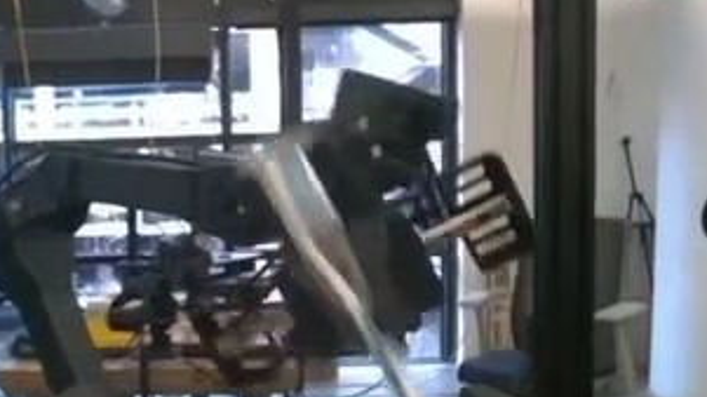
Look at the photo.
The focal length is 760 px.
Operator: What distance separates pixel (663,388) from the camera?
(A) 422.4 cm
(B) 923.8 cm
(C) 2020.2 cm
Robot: A
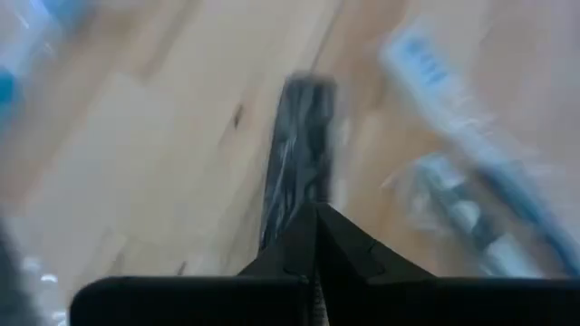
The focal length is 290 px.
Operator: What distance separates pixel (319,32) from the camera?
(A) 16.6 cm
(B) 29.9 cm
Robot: A
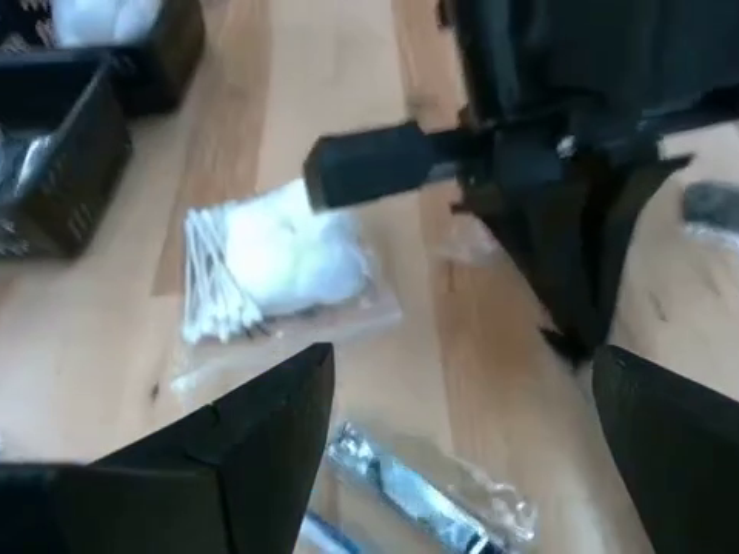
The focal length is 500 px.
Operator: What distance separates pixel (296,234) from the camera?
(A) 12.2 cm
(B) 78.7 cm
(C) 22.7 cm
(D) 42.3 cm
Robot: C
